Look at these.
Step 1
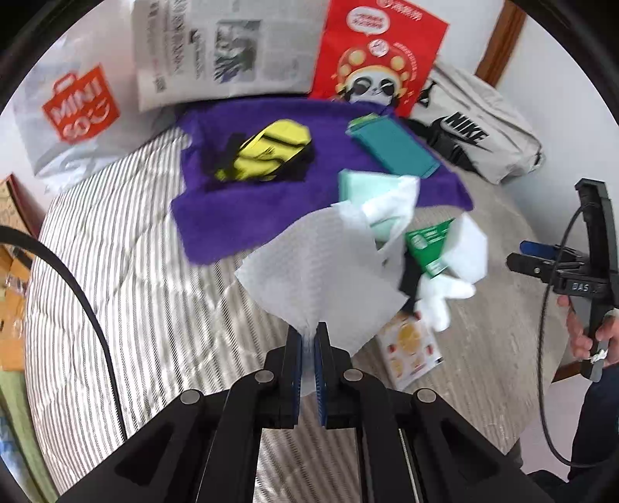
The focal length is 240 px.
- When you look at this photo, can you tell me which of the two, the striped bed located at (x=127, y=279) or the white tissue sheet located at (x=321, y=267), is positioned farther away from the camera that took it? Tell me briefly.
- I'd go with the striped bed.
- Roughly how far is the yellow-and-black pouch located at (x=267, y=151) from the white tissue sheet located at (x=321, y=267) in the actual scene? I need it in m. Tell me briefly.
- My estimate is 0.179 m.
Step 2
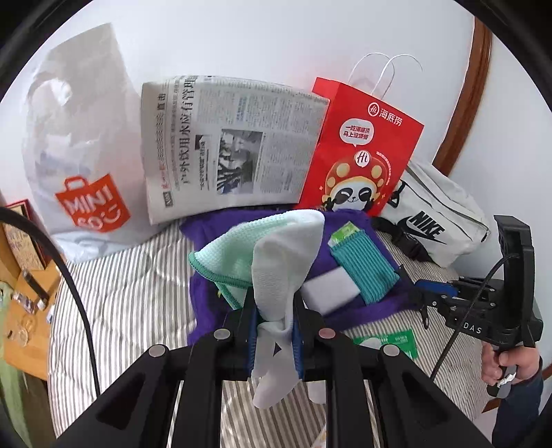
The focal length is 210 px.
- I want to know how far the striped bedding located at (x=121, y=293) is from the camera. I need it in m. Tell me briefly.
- The camera is 0.236 m from the striped bedding located at (x=121, y=293).
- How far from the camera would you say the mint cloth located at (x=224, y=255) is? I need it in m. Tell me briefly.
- It's 0.110 m away.
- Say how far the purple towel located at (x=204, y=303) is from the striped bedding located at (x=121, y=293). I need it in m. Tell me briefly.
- 0.136 m
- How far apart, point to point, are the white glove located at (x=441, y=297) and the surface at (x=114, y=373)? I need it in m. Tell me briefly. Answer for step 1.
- I get 0.285 m.
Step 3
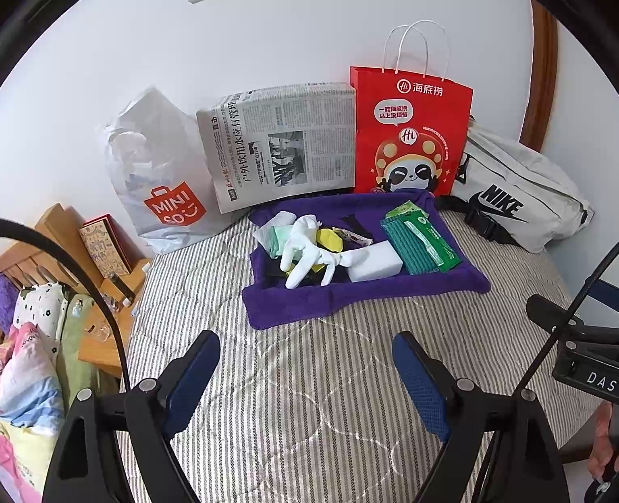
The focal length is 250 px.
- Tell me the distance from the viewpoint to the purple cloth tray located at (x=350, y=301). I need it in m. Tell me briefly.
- 0.347 m from the camera.
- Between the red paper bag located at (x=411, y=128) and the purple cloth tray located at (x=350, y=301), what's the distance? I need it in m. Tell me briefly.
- Best guess: 0.331 m.
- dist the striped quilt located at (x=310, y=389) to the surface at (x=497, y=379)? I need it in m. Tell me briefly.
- roughly 0.269 m
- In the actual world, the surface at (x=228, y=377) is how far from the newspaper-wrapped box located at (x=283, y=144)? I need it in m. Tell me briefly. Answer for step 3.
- 0.383 m
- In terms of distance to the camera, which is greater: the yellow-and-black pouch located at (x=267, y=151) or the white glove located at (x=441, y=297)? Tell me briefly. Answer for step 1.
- The yellow-and-black pouch is more distant.
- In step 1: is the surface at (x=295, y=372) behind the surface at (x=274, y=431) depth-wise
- No
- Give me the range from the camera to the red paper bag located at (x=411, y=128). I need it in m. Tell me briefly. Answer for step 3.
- About 0.389 m.
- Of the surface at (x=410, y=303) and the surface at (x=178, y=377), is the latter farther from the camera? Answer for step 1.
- No
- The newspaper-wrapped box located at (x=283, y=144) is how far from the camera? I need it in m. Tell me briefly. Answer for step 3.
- Approximately 0.409 m.
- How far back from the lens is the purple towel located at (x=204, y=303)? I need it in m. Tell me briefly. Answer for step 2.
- Roughly 0.224 m.
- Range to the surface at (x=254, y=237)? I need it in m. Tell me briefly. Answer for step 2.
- Around 0.109 m.
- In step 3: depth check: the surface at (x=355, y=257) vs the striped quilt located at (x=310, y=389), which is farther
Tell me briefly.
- Farther: the surface at (x=355, y=257)
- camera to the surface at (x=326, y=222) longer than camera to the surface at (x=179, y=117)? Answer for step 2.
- Yes
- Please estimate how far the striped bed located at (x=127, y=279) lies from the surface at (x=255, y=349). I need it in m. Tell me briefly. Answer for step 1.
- It's about 0.131 m.
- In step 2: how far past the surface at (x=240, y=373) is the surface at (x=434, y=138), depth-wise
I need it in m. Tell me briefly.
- Approximately 0.426 m.
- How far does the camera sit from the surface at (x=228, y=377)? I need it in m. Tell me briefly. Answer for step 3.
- Its depth is about 0.290 m.
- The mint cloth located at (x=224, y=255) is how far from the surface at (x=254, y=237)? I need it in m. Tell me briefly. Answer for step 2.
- Approximately 0.019 m.
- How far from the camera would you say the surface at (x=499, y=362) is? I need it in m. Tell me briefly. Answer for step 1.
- Its depth is about 0.186 m.
